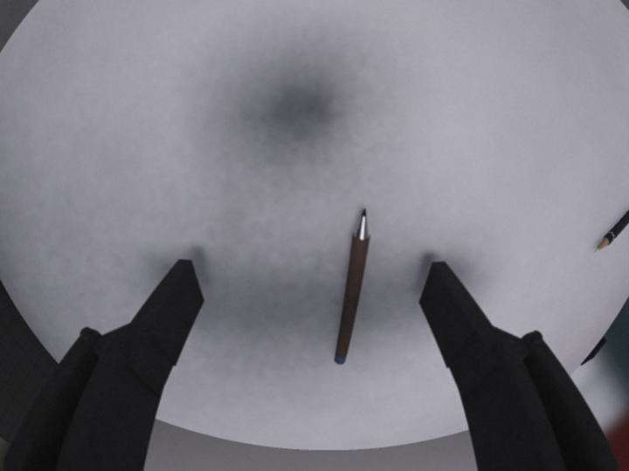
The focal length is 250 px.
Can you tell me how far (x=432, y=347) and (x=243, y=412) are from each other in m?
0.20

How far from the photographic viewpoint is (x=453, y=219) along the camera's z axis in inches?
3.72

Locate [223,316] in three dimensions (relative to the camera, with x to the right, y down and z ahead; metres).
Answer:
(-0.052, 0.046, 0.127)

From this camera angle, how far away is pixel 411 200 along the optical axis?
0.301ft

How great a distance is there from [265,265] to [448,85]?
0.11 m

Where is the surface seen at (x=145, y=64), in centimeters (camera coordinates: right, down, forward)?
(-7.1, -7.1, 6.8)

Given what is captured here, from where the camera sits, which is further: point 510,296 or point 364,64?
point 510,296

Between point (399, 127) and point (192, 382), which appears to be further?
point (192, 382)

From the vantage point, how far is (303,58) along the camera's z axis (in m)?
0.07

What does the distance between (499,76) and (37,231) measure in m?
0.32

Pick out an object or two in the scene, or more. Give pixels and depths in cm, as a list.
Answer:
- pen [353,287]: 10.4 cm

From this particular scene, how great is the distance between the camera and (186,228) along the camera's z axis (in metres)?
0.10

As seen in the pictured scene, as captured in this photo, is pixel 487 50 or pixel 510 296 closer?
pixel 487 50

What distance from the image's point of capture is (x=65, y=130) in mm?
77

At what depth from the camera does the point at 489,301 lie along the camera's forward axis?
116 mm

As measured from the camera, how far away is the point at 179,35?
63mm

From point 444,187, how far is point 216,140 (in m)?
0.09

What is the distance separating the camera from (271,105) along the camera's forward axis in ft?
0.26
